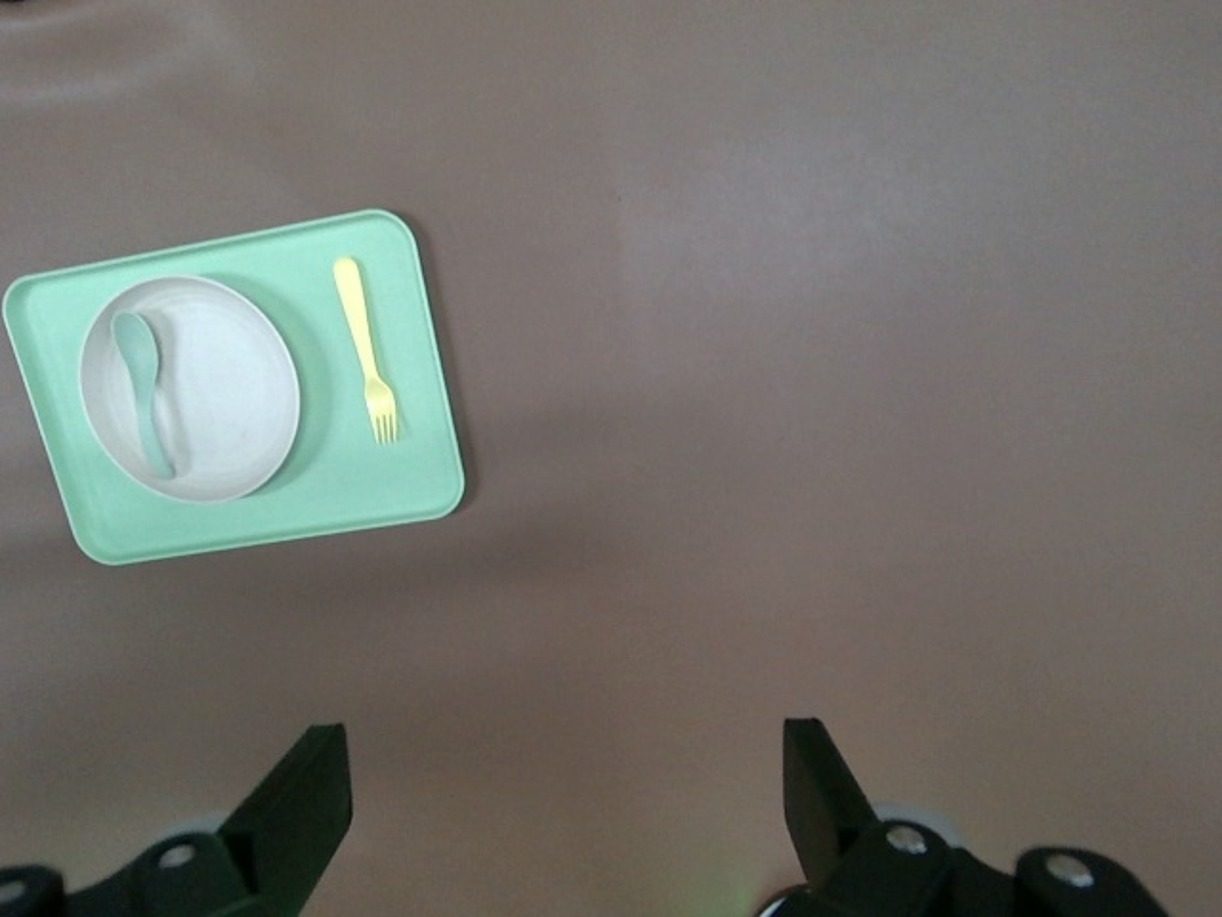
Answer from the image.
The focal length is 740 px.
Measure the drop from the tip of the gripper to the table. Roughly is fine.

approx. 48 centimetres

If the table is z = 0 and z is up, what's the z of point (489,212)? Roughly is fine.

approx. 0 centimetres

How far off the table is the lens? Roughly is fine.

approx. 62 centimetres

